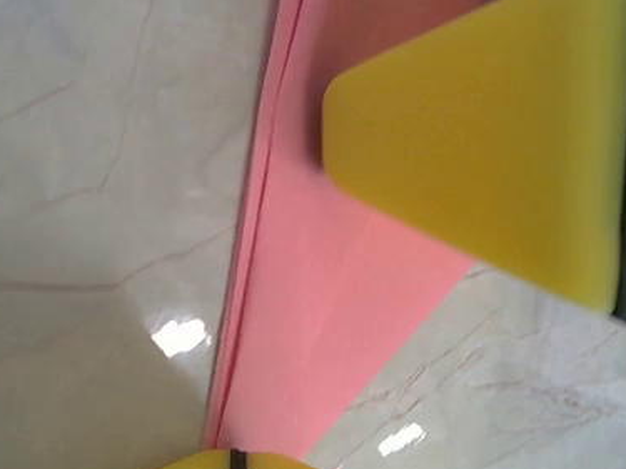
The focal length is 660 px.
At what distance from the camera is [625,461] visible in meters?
0.194

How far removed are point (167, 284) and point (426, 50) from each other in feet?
0.135

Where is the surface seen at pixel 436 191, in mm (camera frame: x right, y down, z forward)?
(14, -5, 76)

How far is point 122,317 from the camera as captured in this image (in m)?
0.078

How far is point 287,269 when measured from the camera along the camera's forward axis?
3.70 inches

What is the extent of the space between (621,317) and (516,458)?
9.4cm

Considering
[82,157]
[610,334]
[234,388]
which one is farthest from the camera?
[610,334]

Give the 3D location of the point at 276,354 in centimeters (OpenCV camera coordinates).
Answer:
(-0.6, 1.8, 9.6)

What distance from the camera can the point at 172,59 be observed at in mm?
76

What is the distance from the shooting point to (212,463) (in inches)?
3.30

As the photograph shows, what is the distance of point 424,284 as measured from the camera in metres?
0.116

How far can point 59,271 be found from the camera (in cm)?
7.1

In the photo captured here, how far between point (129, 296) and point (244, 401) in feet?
0.085

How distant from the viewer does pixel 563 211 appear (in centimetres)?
6.7

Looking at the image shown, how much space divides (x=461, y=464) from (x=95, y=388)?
0.086 m

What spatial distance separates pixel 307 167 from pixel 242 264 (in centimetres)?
1.7

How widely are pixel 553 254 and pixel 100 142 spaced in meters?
0.049

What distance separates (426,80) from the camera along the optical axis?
75 millimetres

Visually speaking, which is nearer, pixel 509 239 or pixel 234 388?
pixel 509 239

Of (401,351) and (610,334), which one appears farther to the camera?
(610,334)

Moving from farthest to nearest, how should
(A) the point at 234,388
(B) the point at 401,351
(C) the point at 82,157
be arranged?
(B) the point at 401,351 > (A) the point at 234,388 > (C) the point at 82,157

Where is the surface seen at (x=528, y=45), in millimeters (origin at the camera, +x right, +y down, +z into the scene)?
(21, -18, 66)

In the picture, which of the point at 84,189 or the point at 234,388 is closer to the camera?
the point at 84,189
